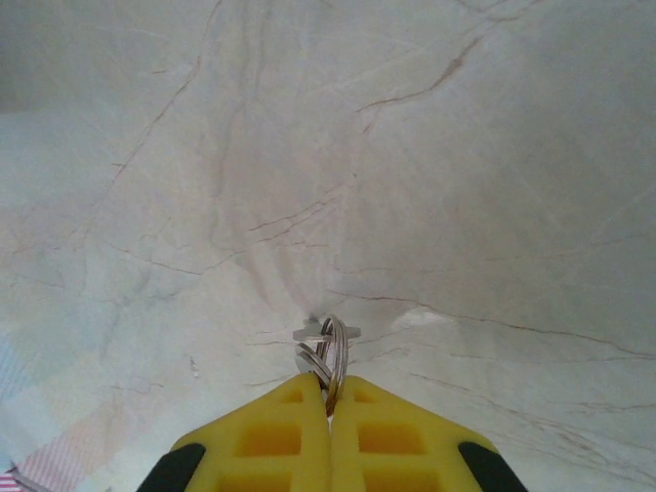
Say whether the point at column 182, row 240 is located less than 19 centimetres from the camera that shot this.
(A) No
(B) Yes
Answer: (B) Yes
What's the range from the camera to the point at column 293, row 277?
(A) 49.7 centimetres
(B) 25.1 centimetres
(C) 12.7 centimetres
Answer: (C) 12.7 centimetres
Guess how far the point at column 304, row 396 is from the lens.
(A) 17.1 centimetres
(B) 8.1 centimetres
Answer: (B) 8.1 centimetres
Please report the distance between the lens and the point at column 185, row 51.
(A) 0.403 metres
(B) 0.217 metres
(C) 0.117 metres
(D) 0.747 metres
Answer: (C) 0.117 metres
